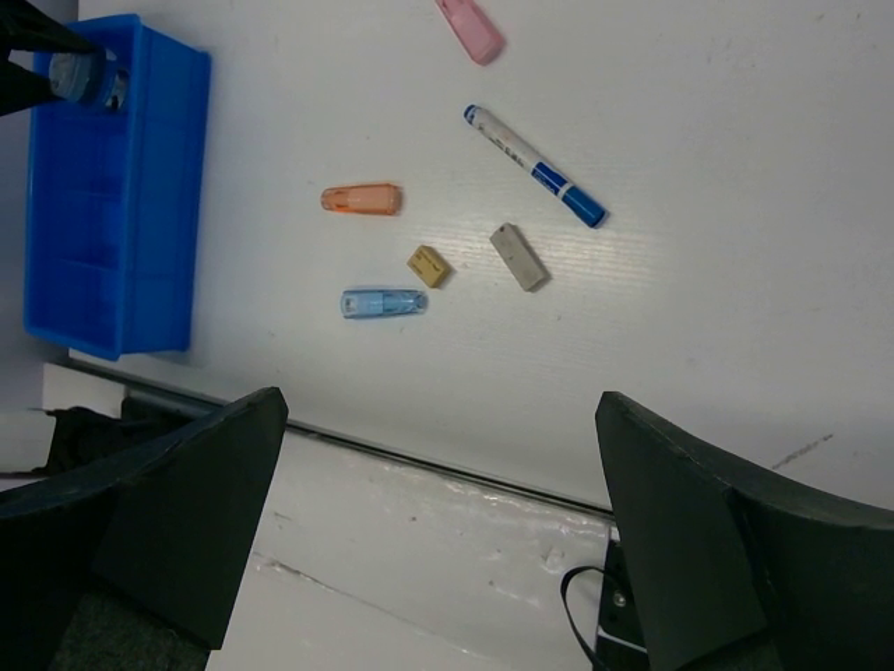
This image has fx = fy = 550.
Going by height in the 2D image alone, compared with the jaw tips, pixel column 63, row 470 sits lower.
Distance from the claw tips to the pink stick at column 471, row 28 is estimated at 39 centimeters.
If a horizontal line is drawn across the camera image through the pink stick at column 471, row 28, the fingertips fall below it.
